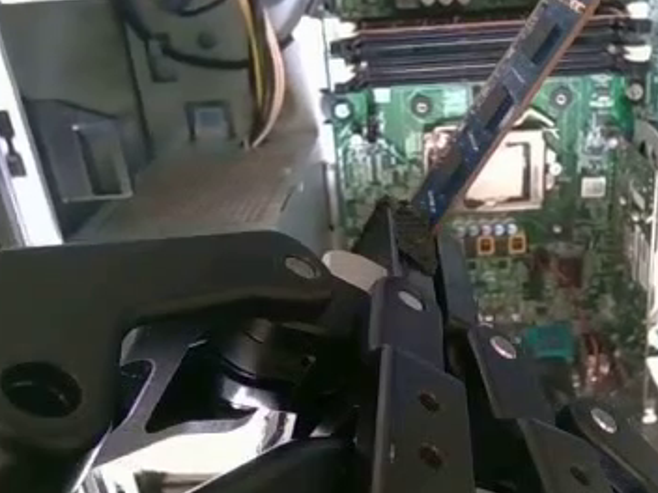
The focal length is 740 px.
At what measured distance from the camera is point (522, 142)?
401 millimetres

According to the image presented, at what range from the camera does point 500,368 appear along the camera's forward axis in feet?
0.377

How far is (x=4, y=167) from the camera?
0.907 ft

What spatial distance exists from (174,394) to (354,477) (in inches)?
1.31

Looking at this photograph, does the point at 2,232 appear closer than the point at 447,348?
No

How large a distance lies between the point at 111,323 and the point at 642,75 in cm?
36.6

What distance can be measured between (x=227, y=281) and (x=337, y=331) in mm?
21

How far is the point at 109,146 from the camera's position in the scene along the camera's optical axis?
282 millimetres

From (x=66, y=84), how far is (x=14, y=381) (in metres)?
0.271

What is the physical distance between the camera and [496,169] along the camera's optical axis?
1.329ft

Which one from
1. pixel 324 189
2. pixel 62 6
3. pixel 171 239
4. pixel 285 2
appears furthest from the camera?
pixel 324 189

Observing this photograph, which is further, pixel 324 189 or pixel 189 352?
pixel 324 189

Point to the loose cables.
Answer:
[253, 49]

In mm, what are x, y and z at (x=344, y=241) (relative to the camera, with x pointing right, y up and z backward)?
(10, 2, -444)

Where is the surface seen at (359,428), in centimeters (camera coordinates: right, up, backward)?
(0.4, -2.2, -8.8)

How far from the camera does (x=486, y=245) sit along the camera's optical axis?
0.426 m

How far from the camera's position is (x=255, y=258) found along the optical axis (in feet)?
0.361

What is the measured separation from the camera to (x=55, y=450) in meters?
0.066
